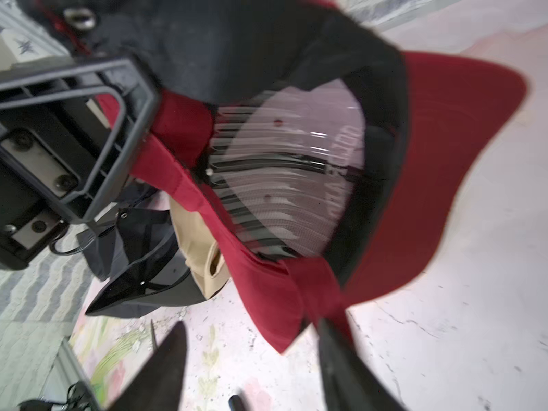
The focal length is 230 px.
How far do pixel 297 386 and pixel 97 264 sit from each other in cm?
53.5

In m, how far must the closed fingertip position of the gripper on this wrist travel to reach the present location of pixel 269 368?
0.25

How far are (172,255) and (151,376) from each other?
448mm

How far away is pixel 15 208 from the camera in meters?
0.09

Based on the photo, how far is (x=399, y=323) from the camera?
0.25 m

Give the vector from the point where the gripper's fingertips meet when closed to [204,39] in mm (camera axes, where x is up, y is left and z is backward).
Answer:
(91, 9, 35)

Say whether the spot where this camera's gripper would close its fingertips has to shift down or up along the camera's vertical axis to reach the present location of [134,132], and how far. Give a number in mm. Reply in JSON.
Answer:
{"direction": "up", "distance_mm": 75}

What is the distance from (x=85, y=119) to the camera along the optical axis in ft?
0.33

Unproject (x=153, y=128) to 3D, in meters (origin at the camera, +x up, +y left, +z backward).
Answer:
(0.030, 0.050, -0.090)

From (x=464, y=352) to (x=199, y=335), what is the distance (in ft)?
1.10

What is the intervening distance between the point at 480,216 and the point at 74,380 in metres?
0.85

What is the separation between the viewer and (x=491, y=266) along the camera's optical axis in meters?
0.23

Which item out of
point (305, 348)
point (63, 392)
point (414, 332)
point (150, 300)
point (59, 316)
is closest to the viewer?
point (414, 332)

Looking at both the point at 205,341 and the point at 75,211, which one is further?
the point at 205,341

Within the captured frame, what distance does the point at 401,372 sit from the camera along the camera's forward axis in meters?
0.24

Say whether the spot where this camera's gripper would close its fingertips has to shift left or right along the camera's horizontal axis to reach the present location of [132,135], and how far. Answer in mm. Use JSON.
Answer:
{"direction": "left", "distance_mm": 44}

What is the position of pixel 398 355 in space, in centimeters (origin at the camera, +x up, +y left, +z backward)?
(-13.5, -11.9, -24.1)

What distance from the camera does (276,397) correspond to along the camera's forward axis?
283 mm

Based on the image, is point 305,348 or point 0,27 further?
point 0,27

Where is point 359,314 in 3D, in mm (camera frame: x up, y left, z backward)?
(-112, -92, -269)

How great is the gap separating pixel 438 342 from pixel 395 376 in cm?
5.0

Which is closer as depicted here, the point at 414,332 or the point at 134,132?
the point at 134,132

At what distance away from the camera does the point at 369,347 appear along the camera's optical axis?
25.4 cm

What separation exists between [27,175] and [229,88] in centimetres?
9.8

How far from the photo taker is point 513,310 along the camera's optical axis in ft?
0.71

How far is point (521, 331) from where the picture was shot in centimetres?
20.9

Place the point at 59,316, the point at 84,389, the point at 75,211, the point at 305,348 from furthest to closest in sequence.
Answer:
the point at 59,316 > the point at 84,389 > the point at 305,348 > the point at 75,211
